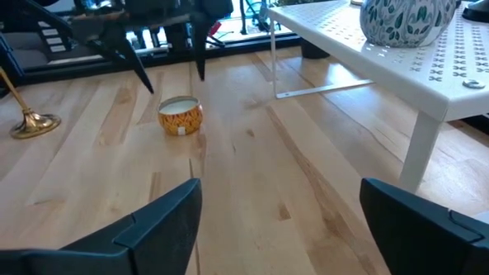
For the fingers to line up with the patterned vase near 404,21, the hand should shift 8.5 cm to the right.
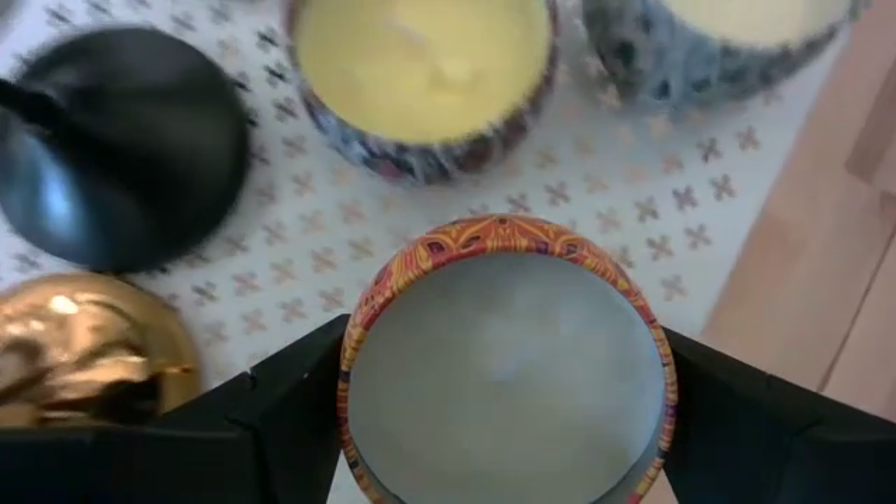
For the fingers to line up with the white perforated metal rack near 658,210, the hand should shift 4.7 cm to the right.
